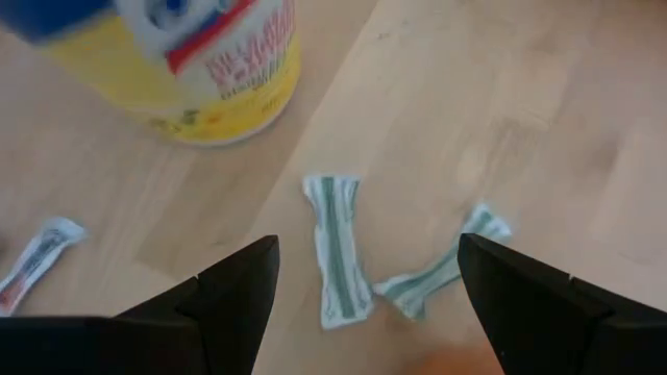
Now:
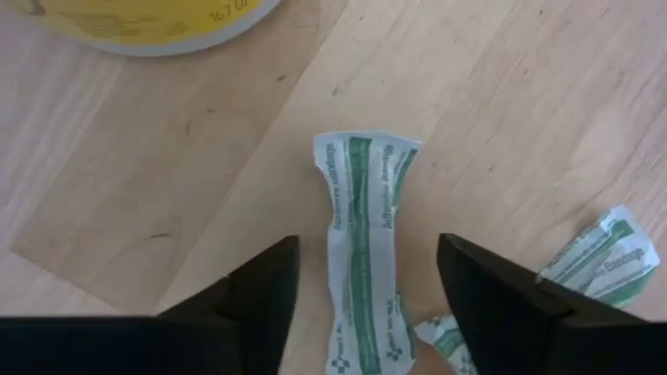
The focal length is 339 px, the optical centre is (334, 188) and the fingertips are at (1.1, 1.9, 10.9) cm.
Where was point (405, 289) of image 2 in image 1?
[363, 262]
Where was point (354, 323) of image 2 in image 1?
[336, 286]
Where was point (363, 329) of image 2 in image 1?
[341, 290]
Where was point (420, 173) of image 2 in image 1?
[365, 191]
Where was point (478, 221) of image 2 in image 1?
[403, 216]
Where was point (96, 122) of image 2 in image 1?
[184, 182]
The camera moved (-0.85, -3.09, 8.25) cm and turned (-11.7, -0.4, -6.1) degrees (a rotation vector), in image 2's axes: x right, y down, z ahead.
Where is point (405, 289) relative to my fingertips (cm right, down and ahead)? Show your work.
Same point in image 1: (363, 262)
Lens distortion: small
With the camera's turn undone = (363, 262) rotated by (11.7, 0.4, 6.1) degrees = (360, 194)
Shift in y = 194 − 289 = -95 px
Pixels from centre = 194 − 188 = 6 px
Depth = (focal length × move down − pixels from centre × move ahead) ÷ shift = (339 × (-3.09) − 6 × 8.25) ÷ (-95) = (-1047.51 − 49.5) ÷ (-95) = -1097.01 ÷ (-95) = 11.5 cm
Right of the camera = (x − centre x) × depth ÷ focal length = (405 − 334) × 11.5 ÷ 339 = 2.4 cm
Down from the camera = (y − centre y) × depth ÷ focal length = (289 − 188) × 11.5 ÷ 339 = 3.4 cm
Offset = (right, down, depth) − fingertips = (2.4, 3.4, 11.5) − (1.1, 1.9, 10.9) = (1.3, 1.5, 0.6) cm
Would the fingertips close on that exact spot? maybe
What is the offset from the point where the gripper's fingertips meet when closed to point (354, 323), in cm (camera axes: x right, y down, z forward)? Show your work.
Same point in image 1: (336, 286)
Lens distortion: small
With the camera's turn undone = (336, 286) rotated by (11.7, 0.4, 6.1) degrees = (332, 214)
Shift in y = 214 − 323 = -109 px
Pixels from centre = 214 − 188 = 26 px
Depth = (focal length × move down − pixels from centre × move ahead) ÷ shift = (339 × (-3.09) − 26 × 8.25) ÷ (-109) = (-1047.51 − 214.5) ÷ (-109) = -1262.01 ÷ (-109) = 11.6 cm
Right of the camera = (x − centre x) × depth ÷ focal length = (354 − 334) × 11.6 ÷ 339 = 0.7 cm
Down from the camera = (y − centre y) × depth ÷ focal length = (323 − 188) × 11.6 ÷ 339 = 4.6 cm
Offset = (right, down, depth) − fingertips = (0.7, 4.6, 11.6) − (1.1, 1.9, 10.9) = (-0.4, 2.7, 0.7) cm
Would the fingertips close on that exact spot? no
